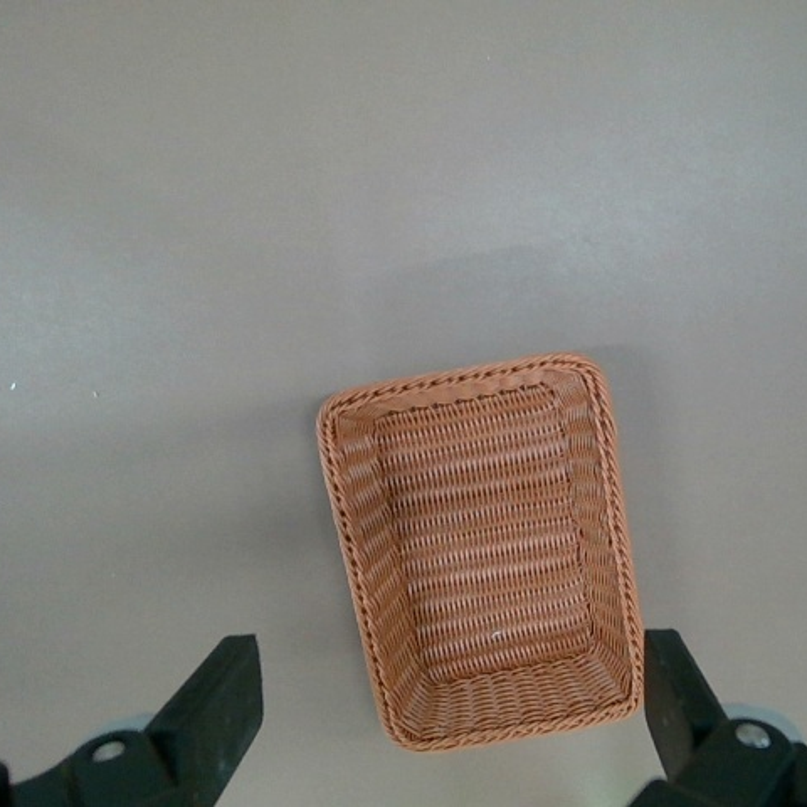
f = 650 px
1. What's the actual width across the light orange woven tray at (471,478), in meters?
Roughly 0.243m.
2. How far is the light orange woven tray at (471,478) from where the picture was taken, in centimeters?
The camera is 60.1cm from the light orange woven tray at (471,478).
